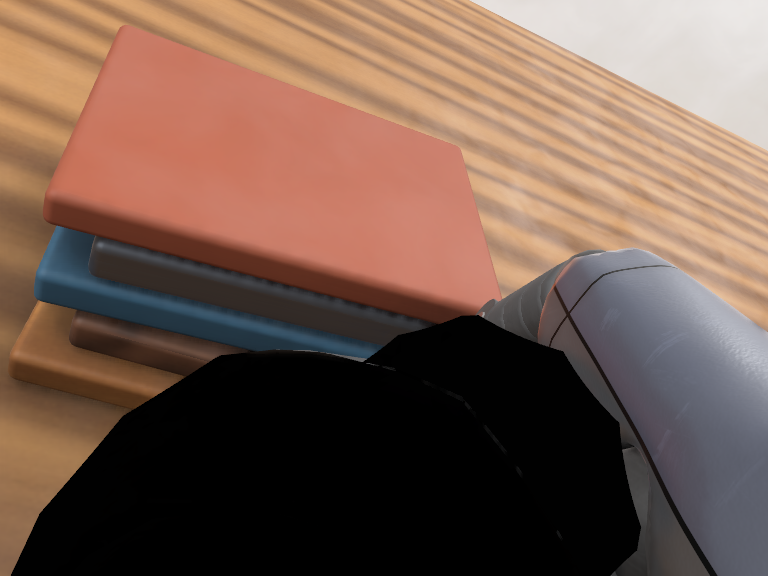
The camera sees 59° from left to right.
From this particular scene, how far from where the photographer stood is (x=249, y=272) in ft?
0.633

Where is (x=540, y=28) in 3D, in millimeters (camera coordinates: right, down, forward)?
(543, -901, 2333)

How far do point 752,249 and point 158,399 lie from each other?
1.954ft

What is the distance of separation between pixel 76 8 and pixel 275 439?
0.387 meters

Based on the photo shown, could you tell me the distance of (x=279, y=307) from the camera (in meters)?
0.202

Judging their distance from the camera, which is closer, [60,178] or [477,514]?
[477,514]

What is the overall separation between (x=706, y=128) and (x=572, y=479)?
0.784m

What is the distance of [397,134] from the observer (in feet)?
0.880

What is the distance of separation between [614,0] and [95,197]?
244.7cm

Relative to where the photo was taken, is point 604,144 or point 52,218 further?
point 604,144

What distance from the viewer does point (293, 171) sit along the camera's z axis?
0.220 metres

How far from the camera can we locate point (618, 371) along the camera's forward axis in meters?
0.104

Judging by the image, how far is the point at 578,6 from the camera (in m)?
2.280

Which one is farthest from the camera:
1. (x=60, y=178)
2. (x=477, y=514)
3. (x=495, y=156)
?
(x=495, y=156)

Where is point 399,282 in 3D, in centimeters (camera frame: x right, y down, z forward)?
(0.5, -0.2, 20.5)

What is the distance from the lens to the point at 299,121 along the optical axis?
0.797 feet

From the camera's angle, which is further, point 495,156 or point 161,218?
point 495,156

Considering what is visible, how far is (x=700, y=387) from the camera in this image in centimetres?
9.0

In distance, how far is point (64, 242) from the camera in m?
0.193

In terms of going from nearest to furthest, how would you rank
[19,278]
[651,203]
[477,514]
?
[477,514]
[19,278]
[651,203]

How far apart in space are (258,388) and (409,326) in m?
0.193

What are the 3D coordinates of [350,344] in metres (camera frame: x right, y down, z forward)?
(-0.011, 0.018, 0.215)

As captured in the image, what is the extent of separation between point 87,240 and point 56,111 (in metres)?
0.121
